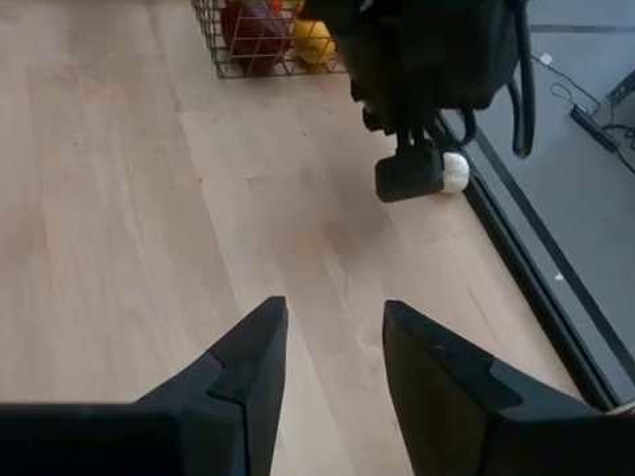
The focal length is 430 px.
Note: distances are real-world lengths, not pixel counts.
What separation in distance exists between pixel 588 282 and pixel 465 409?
6.451ft

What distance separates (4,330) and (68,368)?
57 mm

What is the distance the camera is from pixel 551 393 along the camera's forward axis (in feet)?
0.211

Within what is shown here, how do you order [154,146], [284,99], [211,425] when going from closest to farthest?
[211,425] → [154,146] → [284,99]

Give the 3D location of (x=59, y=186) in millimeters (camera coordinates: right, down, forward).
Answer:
(-235, -47, 381)

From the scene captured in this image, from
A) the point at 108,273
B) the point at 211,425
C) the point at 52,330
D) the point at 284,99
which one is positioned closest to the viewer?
the point at 211,425

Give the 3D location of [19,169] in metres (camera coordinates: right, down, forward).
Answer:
(-0.272, -0.063, 0.379)

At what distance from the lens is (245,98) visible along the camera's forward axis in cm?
50.4

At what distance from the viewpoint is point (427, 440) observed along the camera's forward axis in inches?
3.10

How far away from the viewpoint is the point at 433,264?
46.3 cm

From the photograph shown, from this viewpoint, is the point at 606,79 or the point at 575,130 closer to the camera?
the point at 575,130

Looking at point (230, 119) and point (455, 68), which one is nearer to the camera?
point (455, 68)

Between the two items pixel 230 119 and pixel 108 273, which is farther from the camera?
pixel 230 119

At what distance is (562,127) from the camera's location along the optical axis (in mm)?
2228

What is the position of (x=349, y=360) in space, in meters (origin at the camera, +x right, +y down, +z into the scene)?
(0.028, 0.108, 0.383)

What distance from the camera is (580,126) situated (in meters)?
2.280

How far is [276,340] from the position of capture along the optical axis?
0.080 m

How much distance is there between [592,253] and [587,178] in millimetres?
441

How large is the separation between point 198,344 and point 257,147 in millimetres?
224

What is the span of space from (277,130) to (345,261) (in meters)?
0.175

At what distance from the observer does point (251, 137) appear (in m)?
0.477

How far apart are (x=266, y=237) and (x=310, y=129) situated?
161 millimetres

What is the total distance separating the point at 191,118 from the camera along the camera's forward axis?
1.527 feet
